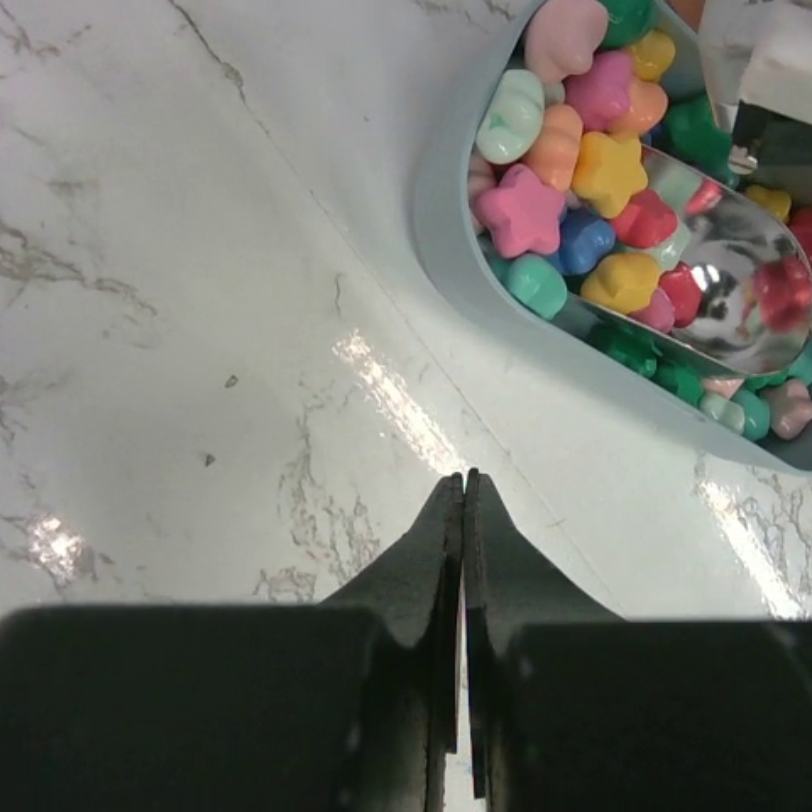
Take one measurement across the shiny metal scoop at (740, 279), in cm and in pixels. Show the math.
True size ≈ 5.6 cm
Endpoints: (693, 367), (774, 218)
Size in the image = √((774 − 693)² + (367 − 218)²) = 170 px
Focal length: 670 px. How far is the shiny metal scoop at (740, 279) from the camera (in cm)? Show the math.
Depth = focal length × true size / size in the image = 670 × 5.6 / 170 = 22.1 cm
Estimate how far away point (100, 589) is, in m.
0.176
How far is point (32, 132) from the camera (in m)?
0.161
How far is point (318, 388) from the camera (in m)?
0.198
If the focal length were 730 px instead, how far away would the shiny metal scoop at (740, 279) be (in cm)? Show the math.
Depth = focal length × true size / size in the image = 730 × 5.6 / 170 = 24.0 cm
